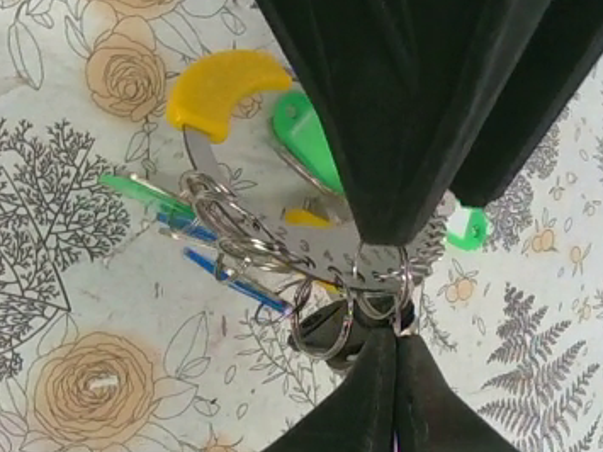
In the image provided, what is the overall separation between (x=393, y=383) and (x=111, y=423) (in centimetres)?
15.7

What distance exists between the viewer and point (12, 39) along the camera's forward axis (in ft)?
0.722

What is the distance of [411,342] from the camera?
0.130 metres

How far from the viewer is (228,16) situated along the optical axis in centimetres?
25.0

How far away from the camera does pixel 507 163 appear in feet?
0.453

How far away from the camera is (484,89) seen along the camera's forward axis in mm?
100

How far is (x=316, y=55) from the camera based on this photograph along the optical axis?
0.118m

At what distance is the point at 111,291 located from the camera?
0.234 m

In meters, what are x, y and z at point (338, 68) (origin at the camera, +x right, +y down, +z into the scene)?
(0.007, -0.027, 0.116)

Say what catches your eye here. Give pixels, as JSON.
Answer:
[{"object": "thin grey metal wire keyring", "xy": [381, 291]}]

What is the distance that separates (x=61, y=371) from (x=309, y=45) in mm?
157

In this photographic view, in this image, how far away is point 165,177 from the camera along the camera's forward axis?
24.2 cm

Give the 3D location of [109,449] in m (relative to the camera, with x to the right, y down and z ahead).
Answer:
(-0.065, 0.077, 0.235)

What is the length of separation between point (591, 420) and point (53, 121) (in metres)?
0.305

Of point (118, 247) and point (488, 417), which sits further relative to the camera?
point (488, 417)

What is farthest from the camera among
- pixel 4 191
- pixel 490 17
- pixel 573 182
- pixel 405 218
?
pixel 573 182

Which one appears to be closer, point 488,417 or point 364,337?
point 364,337

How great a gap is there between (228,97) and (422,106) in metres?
0.090
